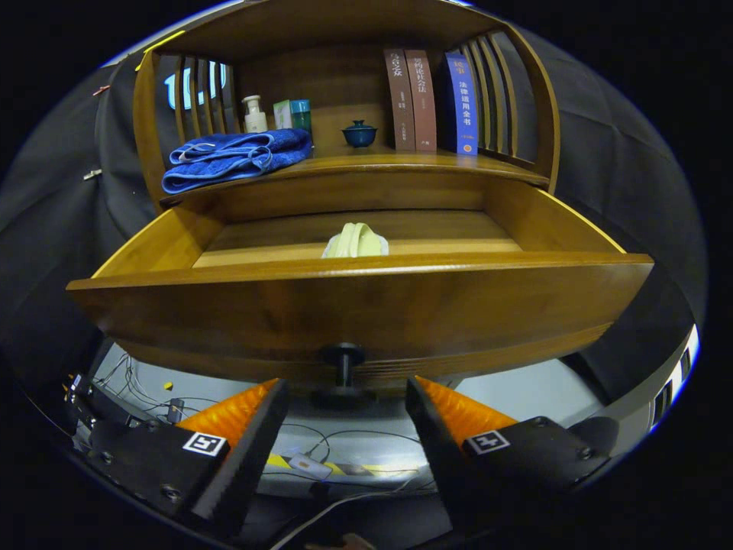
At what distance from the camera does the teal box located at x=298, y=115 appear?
Approximately 37.3 centimeters
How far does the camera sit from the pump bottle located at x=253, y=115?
Approximately 35.8 centimeters
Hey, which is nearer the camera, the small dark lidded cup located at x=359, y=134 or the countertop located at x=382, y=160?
The countertop
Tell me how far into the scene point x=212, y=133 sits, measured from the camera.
Approximately 33.6 centimeters
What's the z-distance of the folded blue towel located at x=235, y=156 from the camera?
Approximately 23.3 centimeters
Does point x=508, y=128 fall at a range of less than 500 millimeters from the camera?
Yes
